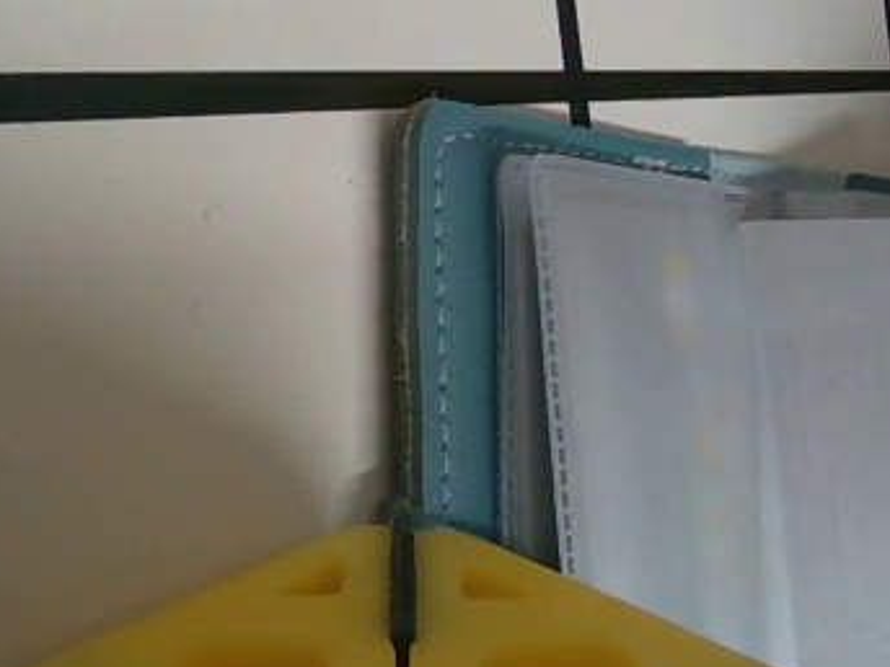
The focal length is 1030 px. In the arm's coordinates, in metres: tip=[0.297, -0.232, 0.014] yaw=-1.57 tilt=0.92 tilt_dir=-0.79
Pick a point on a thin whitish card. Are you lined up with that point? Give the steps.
Thin whitish card: at (847, 464)
Spot straight below the gripper: (350, 569)
Error right in the image ~ 0.073 m
Error up in the image ~ 0.007 m
Image right, in the arm's axes = (cos(yaw), sin(yaw)) = (cos(-1.57), sin(-1.57)) = (0.001, -1.000)
Image up, in the arm's axes = (-sin(yaw), cos(yaw)) = (1.000, 0.001)
Move = error right * image right + error up * image up = 0.073 * (0.001, -1.000) + 0.007 * (1.000, 0.001) = (0.007, -0.073) m
New position = tip + move = (0.297, -0.232) + (0.007, -0.073) = (0.304, -0.305) m
Length of the move = sqrt(0.007**2 + (-0.073)**2) = 0.073 m
Lined up (within 0.02 m)? 0.073 >= 0.02, so no
